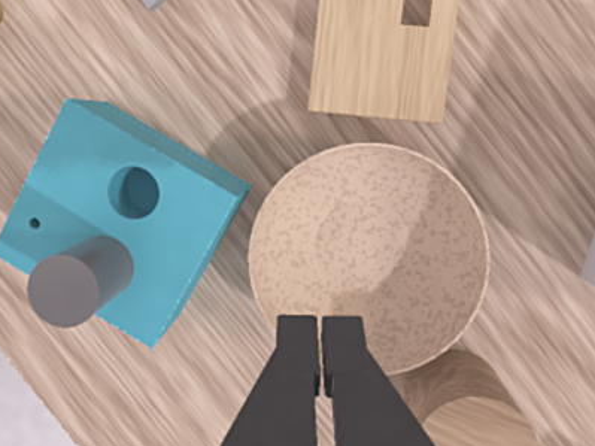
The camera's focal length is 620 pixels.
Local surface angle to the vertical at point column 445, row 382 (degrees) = 0°
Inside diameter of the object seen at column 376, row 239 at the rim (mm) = 90 mm
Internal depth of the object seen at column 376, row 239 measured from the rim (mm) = 28 mm
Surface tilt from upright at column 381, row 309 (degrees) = 63°
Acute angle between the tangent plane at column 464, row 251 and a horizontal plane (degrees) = 49°
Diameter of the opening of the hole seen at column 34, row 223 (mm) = 5 mm
